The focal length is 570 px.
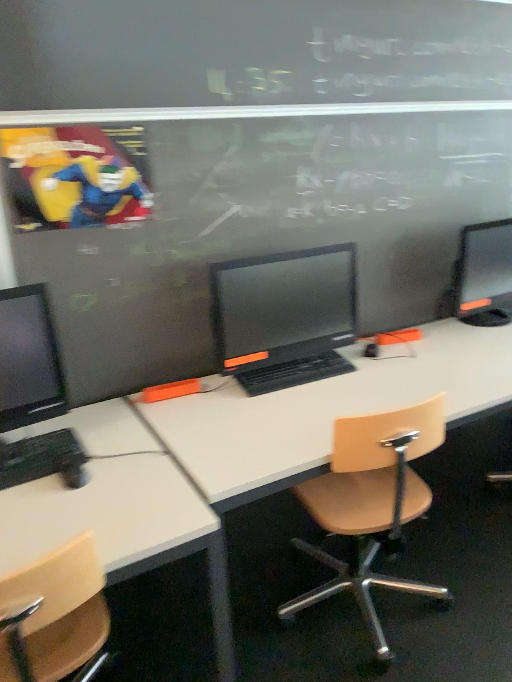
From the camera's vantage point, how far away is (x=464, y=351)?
2.23m

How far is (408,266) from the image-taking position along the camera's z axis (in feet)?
8.20

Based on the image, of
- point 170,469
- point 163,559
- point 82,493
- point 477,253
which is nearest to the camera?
point 163,559

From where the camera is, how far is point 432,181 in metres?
2.42

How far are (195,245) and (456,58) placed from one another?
1479 mm

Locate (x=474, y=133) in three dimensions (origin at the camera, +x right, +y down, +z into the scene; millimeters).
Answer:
(959, -875, 2473)

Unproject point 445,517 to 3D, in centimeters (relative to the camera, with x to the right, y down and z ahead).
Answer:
(81, 78, 242)

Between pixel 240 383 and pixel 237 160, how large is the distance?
0.79 m

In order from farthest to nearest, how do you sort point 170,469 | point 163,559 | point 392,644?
point 392,644 → point 170,469 → point 163,559

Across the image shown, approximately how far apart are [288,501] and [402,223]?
1307 mm

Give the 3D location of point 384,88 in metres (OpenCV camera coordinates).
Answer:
(0.53, -1.01, 2.32)

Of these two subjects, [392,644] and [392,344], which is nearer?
[392,644]

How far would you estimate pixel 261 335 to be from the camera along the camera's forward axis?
1978mm

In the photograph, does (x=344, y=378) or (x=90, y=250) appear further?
(x=344, y=378)

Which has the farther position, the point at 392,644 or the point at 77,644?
the point at 392,644

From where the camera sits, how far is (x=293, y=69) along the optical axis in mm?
2105

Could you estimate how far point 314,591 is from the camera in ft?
6.52

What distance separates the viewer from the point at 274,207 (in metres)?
2.10

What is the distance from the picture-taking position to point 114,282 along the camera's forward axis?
1.89 metres

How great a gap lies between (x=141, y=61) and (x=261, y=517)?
183cm

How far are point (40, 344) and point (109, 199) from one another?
0.52 metres

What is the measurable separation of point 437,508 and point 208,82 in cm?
196

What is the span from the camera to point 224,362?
1974mm
